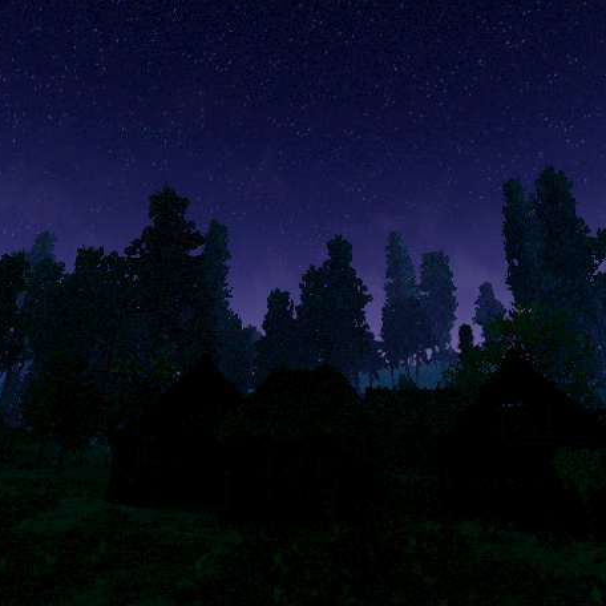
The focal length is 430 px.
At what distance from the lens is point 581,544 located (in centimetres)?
1165

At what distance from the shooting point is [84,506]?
18.0m

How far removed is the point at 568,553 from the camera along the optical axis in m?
10.8

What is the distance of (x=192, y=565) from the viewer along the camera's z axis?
11.2 meters

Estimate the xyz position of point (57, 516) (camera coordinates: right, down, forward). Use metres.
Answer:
(-8.55, 7.36, 16.42)

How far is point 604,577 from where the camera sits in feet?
29.6

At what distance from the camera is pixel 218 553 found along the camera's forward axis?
1180cm

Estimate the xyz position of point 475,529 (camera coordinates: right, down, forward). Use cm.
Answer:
(551, 705, 1382)

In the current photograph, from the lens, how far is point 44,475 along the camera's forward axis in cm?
3444

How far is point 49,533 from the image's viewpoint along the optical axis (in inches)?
558

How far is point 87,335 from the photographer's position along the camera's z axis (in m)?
77.7
